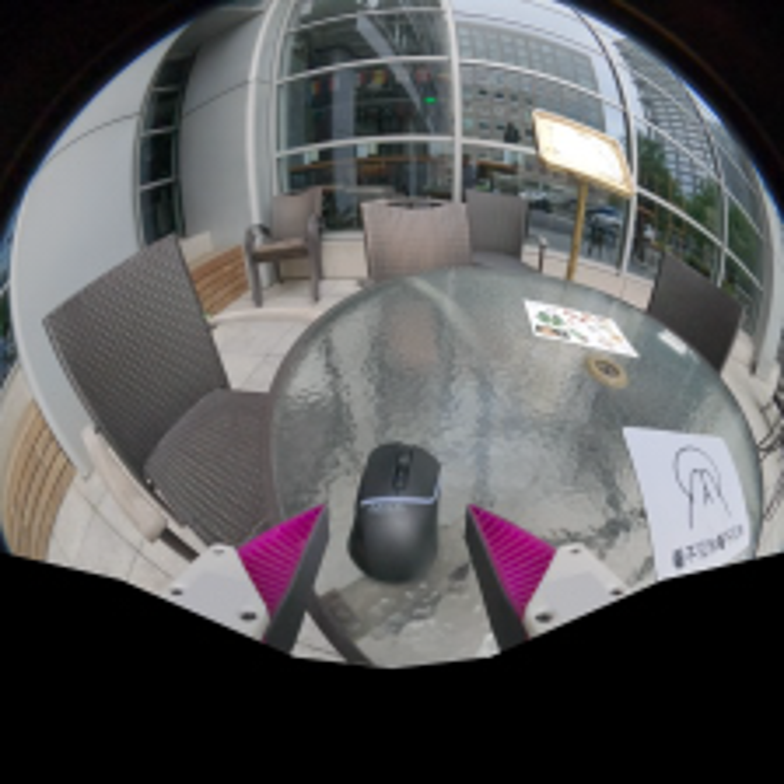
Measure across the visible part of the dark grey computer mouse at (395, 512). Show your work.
True span ≈ 5.5 cm
Endpoints: (353, 509), (434, 515)
Span in the image = √((434 - 353)² + (515 - 509)²) = 81 px
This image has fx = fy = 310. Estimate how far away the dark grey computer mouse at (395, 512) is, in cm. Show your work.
Depth = focal length · true span / span in the image = 310 · 5.5 / 81 = 21.0 cm
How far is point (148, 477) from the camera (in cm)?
64.4
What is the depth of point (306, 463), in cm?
27.2
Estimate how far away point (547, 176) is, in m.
2.033
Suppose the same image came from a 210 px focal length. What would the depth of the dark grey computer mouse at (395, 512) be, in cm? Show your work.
Depth = focal length · true span / span in the image = 210 · 5.5 / 81 = 14.3 cm
